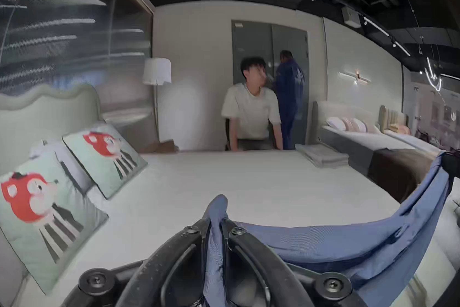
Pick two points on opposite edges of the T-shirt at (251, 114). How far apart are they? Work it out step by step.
Physical size ~ 39.6 cm
Opposite edges: (251, 93), (251, 139)
Size in the image = 139 - 93 = 46 px
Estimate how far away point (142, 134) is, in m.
2.049
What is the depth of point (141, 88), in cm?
197.8
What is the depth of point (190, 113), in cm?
250.3
